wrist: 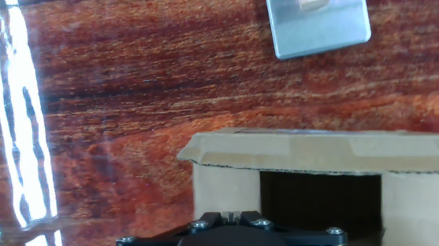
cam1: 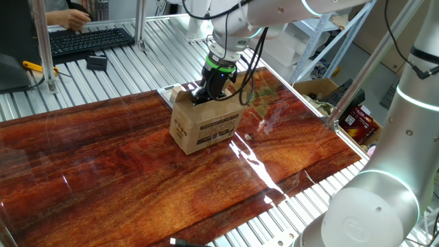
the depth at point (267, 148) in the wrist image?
approximately 26cm

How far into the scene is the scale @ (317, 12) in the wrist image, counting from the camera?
approximately 40cm

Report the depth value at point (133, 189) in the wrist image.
approximately 47cm

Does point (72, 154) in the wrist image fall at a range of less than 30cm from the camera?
no

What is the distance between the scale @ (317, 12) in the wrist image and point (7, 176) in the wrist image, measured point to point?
approximately 47cm

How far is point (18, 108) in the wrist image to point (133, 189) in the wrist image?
approximately 19cm

